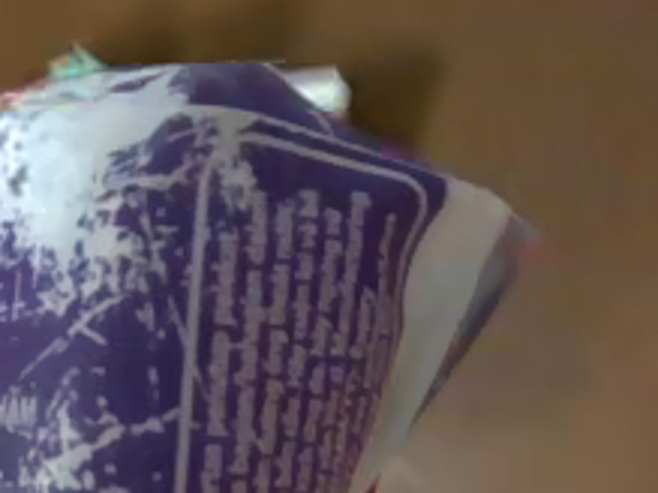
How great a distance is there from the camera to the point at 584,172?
0.231 meters

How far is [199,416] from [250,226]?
0.014 meters

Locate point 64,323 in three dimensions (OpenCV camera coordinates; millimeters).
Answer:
(-19, 5, 69)

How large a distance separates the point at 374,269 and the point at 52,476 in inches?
1.11

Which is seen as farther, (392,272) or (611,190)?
(611,190)

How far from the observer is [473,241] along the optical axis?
3.27 inches

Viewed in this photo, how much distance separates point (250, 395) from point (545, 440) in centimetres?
16.7

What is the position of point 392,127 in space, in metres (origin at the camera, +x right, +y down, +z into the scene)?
(0.014, -0.030, 0.268)

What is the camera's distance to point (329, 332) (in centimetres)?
7.3

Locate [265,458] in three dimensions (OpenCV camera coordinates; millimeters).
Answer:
(-4, 15, 69)

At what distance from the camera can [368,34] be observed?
0.279 m

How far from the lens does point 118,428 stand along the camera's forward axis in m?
0.065

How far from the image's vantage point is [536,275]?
23.4 centimetres

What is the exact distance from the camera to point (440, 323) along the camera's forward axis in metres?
0.081

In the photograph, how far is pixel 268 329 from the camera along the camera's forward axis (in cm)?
7.0

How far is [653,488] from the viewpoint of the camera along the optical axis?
0.683 feet

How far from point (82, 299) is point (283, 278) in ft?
0.047

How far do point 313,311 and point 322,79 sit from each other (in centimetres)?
21.3

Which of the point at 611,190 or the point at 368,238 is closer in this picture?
the point at 368,238

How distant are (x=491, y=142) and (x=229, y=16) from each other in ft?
0.364
